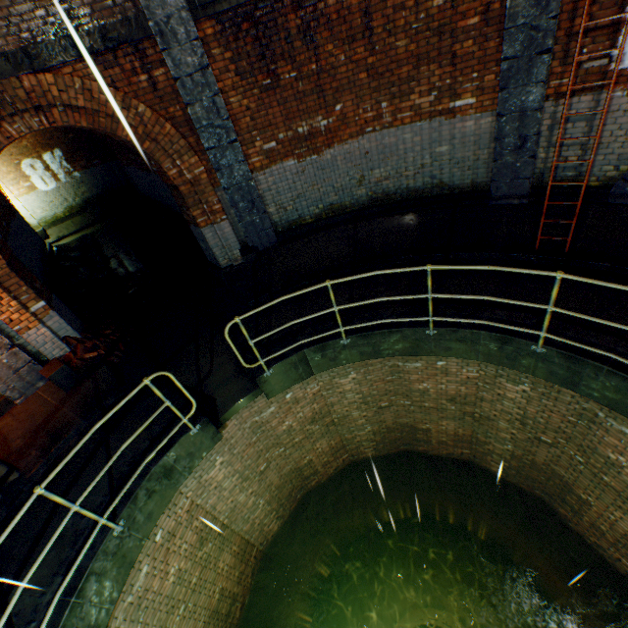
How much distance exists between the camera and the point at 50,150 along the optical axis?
52.1 feet

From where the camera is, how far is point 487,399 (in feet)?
20.3

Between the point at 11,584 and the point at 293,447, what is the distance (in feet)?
15.6

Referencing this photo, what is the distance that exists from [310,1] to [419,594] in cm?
1654

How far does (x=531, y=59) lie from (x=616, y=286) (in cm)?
402

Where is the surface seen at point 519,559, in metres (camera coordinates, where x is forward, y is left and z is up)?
(9.95, -6.51, -7.79)

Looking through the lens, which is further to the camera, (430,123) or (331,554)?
(331,554)

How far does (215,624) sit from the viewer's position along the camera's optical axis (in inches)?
243

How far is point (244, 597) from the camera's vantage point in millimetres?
7086

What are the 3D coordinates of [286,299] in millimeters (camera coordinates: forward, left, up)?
(6734, 600, 305)

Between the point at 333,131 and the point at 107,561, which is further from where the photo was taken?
the point at 333,131

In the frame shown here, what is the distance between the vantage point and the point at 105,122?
5.51m

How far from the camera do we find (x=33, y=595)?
364 cm

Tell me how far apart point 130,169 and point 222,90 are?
10.1 metres

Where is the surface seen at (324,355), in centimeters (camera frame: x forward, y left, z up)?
(564, -19, -75)

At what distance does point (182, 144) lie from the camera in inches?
237

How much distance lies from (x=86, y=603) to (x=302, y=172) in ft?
25.2

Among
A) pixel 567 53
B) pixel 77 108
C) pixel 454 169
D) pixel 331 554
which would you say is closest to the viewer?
pixel 567 53

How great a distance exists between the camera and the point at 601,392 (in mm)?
4090

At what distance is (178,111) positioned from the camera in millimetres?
5844

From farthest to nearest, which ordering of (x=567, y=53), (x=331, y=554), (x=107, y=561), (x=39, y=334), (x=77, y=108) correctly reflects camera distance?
1. (x=331, y=554)
2. (x=39, y=334)
3. (x=77, y=108)
4. (x=567, y=53)
5. (x=107, y=561)

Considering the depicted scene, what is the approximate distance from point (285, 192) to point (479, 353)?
5.21 meters

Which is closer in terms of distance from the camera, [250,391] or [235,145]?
[250,391]
